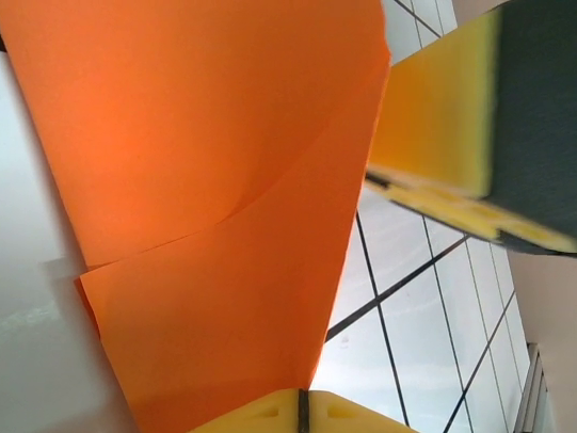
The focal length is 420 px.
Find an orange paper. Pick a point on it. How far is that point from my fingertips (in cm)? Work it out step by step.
Where the fingertips would meet: pixel (304, 412), depth ≈ 9.4 cm
Orange paper: pixel (206, 127), depth ≈ 11.4 cm
Forward = object depth − fingertip depth = 11.4 − 9.4 = 2.0 cm
Right of the fingertips ≈ -2.6 cm
Down from the fingertips ≈ -7.0 cm
Straight-line distance = √(forward² + right² + down²) = √(2.0² + (-2.6)² + (-7.0)²) = 7.7 cm
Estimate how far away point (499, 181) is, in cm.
8.4
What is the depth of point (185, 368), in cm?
10.6
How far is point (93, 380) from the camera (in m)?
0.095
